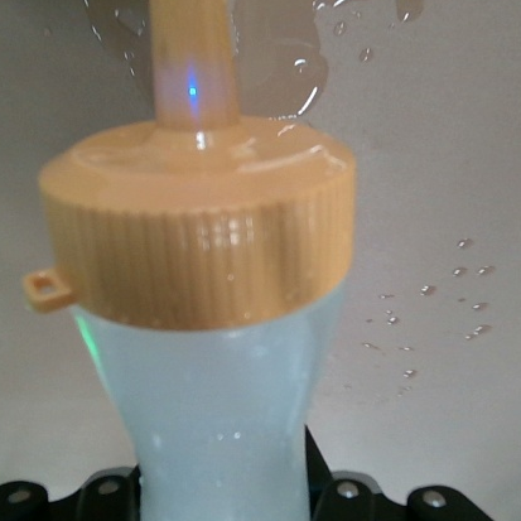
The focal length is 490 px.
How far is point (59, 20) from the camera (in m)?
0.21
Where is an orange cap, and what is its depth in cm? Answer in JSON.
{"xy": [202, 217], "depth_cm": 12.7}
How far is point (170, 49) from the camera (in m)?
0.22
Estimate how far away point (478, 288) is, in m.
0.37
